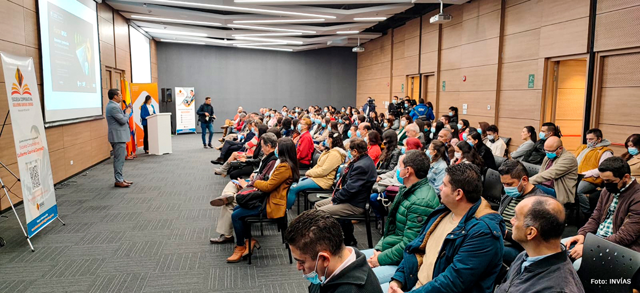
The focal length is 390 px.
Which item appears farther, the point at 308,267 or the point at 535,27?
the point at 535,27

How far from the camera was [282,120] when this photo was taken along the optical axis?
27.7 feet

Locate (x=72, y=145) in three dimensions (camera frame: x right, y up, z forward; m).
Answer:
(-4.69, 0.03, 7.42)

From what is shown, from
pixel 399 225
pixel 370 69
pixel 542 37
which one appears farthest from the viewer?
pixel 370 69

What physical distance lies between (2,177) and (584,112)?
8.54 metres

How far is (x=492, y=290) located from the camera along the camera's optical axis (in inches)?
79.6

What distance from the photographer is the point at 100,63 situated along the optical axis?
28.7 ft

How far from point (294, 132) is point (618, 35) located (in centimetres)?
551

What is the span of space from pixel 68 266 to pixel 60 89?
14.2 feet

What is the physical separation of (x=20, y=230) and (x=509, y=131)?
328 inches

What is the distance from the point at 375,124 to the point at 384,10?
289cm

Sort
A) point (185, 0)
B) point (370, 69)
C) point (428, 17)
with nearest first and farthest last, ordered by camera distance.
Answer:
point (185, 0), point (428, 17), point (370, 69)

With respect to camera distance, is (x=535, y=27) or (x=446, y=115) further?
(x=446, y=115)

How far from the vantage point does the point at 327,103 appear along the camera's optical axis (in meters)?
18.7

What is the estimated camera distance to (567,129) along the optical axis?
768 cm

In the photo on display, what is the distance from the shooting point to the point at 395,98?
472 inches

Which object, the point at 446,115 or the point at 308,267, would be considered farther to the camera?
the point at 446,115

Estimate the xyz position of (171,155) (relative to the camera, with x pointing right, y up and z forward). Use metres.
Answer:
(-3.99, -0.25, 10.55)

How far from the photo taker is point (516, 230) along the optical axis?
173 centimetres

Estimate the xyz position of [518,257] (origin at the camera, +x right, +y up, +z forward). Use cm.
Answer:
(94, -53, 186)

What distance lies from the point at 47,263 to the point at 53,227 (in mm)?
1203

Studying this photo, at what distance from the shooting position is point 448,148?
578cm

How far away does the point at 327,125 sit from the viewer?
8.76 meters
